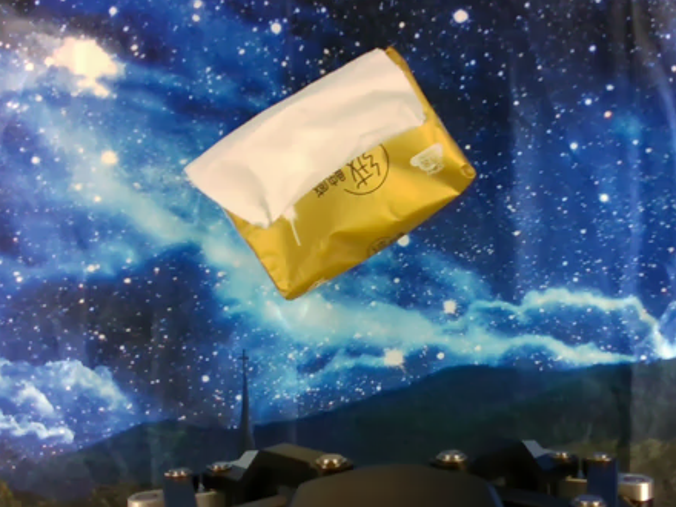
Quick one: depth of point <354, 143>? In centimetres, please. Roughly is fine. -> 38 cm
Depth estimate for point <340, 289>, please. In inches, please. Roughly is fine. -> 17 in
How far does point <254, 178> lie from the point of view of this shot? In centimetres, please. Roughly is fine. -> 38 cm
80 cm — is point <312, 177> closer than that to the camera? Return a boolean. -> true
